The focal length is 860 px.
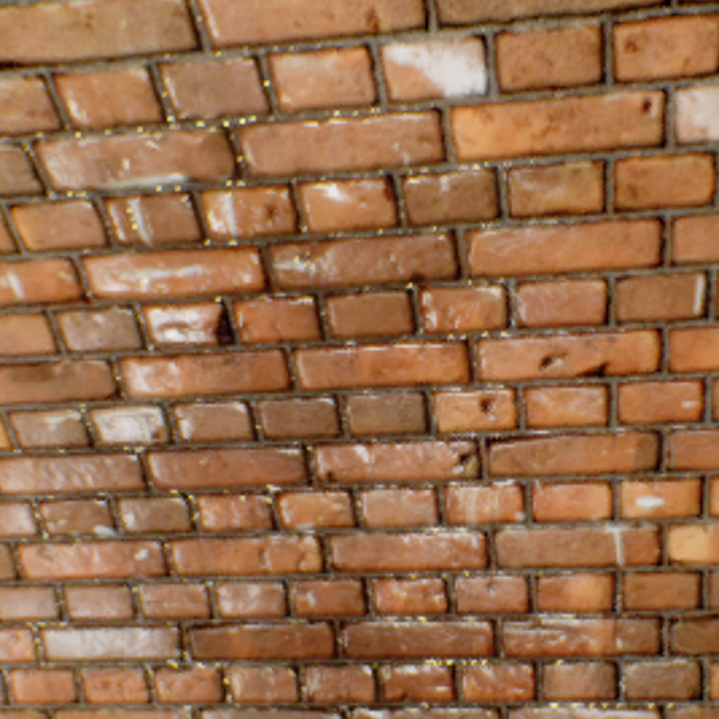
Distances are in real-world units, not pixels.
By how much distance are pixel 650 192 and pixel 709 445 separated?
45 centimetres

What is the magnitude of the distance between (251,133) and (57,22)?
28cm

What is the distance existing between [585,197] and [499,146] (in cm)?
15

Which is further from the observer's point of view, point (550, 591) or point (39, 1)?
point (550, 591)

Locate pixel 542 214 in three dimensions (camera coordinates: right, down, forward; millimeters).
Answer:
(282, -215, 1291)

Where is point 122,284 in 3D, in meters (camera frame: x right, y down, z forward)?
(-0.38, -0.12, 1.50)

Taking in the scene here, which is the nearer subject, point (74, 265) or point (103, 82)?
point (103, 82)

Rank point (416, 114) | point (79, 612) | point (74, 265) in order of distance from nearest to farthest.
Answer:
1. point (416, 114)
2. point (74, 265)
3. point (79, 612)

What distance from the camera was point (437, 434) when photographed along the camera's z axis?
59.1 inches

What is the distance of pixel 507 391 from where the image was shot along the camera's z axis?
1.44 m

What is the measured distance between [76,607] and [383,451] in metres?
0.73

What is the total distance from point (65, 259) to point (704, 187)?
1.01 metres

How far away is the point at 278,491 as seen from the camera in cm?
161

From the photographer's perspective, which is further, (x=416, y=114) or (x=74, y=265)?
(x=74, y=265)

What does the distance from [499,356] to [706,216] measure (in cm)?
39

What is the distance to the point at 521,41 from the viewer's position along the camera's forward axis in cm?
116

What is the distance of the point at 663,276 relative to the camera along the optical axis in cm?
130

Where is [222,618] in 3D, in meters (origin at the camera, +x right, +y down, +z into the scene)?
(-0.26, 0.51, 1.71)

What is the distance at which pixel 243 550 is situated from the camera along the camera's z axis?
1666 mm

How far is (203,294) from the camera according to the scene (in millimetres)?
1479

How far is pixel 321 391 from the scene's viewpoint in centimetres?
151

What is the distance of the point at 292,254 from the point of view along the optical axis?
55.5 inches

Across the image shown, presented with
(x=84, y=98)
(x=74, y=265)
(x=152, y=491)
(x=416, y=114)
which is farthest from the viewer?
(x=152, y=491)
